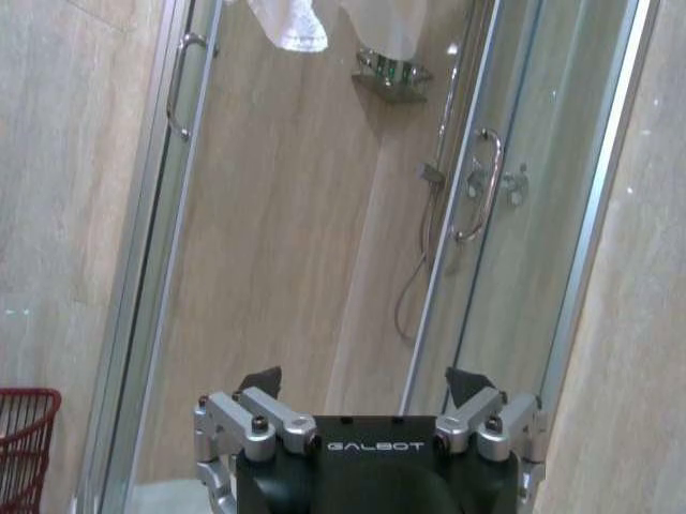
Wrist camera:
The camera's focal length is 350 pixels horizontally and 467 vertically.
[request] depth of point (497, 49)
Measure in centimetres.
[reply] 59.3 cm
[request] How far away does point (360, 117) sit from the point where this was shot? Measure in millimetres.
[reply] 1455 mm
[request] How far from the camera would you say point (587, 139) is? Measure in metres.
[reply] 0.820 m
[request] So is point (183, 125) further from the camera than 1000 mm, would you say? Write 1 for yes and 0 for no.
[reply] 0
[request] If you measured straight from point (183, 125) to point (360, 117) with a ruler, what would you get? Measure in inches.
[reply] 34.8 in
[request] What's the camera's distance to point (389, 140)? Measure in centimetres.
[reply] 149.6 cm
